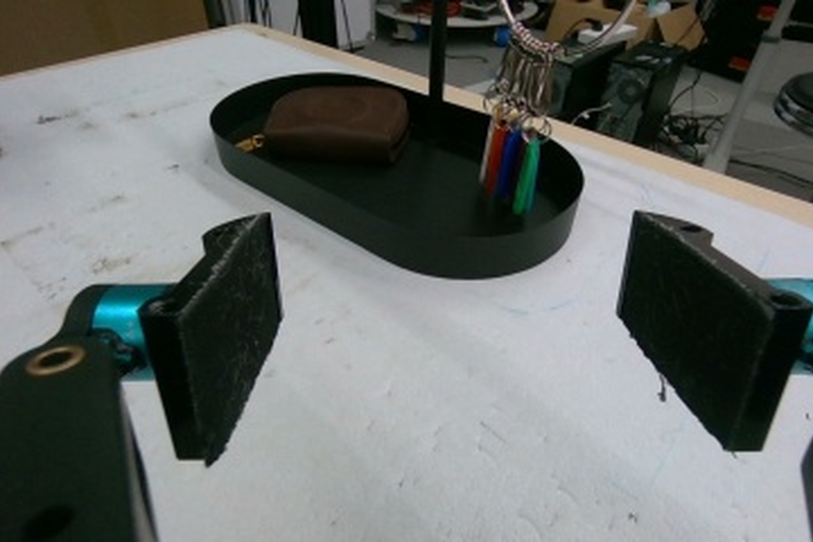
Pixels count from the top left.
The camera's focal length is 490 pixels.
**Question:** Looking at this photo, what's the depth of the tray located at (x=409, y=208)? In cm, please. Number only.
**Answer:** 32.8

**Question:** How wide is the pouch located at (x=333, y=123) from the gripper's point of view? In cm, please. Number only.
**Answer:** 10.8

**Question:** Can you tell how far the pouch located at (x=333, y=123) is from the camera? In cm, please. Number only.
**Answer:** 36.7

